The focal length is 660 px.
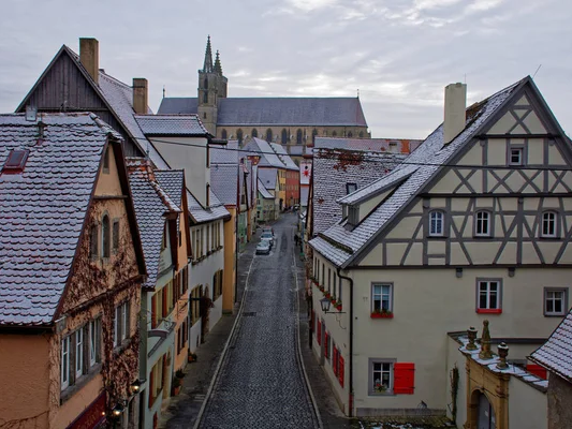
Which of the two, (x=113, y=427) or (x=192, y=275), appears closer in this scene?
(x=113, y=427)

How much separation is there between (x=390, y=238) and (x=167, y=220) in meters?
6.88

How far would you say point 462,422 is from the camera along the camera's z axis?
62.4ft

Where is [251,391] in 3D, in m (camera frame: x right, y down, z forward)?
(-1.18, 6.08, 22.49)

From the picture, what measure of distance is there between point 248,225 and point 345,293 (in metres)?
49.5

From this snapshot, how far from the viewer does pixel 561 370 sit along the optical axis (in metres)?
11.9

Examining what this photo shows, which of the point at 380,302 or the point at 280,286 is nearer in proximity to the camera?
the point at 380,302

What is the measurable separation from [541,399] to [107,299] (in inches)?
383

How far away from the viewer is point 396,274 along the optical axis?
67.4ft

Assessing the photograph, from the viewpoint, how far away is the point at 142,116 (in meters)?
30.9

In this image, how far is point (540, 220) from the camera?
2104 centimetres

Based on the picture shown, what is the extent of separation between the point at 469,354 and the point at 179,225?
10177 millimetres

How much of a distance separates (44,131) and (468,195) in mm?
13376

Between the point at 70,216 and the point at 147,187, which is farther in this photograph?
the point at 147,187

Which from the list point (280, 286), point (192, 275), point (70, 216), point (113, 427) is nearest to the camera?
point (70, 216)

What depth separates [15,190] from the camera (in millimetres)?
11426

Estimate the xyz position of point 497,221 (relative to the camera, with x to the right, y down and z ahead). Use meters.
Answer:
(6.75, 0.22, 20.96)

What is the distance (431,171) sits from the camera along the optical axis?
69.5ft

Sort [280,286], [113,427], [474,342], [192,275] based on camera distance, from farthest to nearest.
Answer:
1. [280,286]
2. [192,275]
3. [474,342]
4. [113,427]

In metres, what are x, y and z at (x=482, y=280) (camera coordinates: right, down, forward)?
(6.27, 2.11, 20.95)

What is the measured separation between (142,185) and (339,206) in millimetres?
10942

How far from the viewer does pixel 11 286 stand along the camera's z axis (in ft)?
33.5

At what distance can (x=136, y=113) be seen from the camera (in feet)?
108
